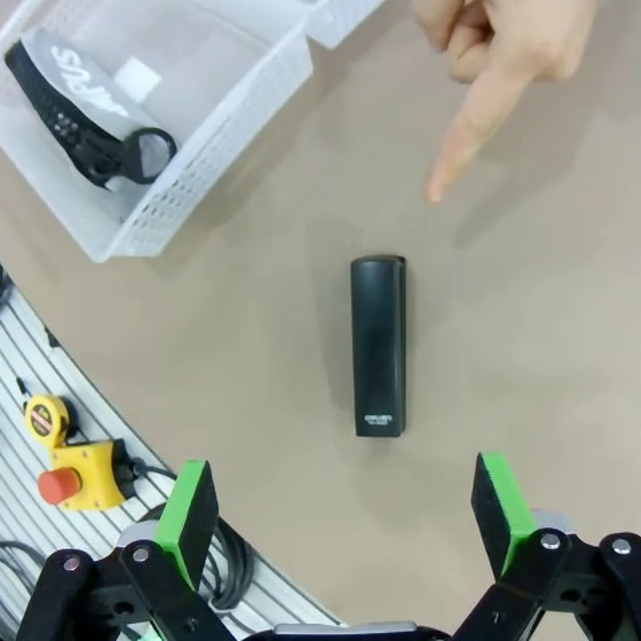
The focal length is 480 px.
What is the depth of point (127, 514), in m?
0.515
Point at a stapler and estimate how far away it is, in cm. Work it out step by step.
Position in the image: (379, 345)
Edges: (378, 255), (378, 437)
Apparent size = 437 - 255 = 182 px
Physical size ~ 11.2 cm
Depth = focal length * physical size / apparent size = 480 * 11.2 / 182 = 29.5 cm
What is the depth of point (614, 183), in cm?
30.0
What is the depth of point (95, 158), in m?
0.282
